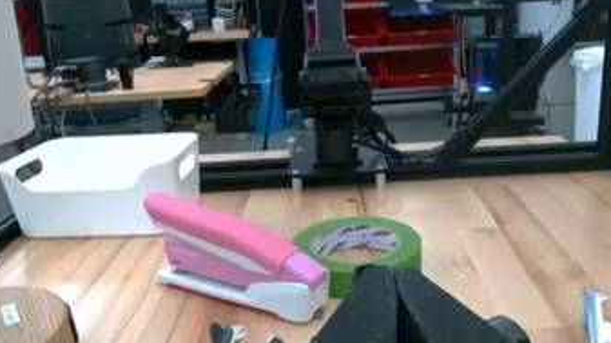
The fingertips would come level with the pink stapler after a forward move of 0.33 m.
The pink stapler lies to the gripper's left.
